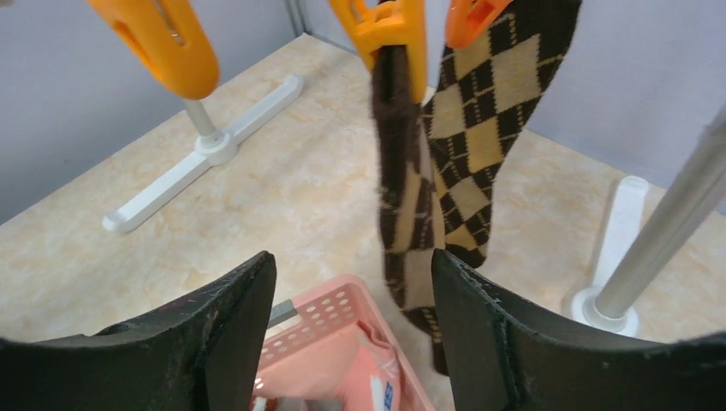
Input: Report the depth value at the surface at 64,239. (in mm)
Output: 517 mm
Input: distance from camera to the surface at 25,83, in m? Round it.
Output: 0.53 m
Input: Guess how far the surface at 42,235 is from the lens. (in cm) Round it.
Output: 53 cm
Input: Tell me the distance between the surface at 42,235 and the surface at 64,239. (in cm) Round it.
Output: 4 cm
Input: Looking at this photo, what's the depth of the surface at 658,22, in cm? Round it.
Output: 36 cm
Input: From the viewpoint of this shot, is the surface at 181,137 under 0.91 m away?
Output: yes
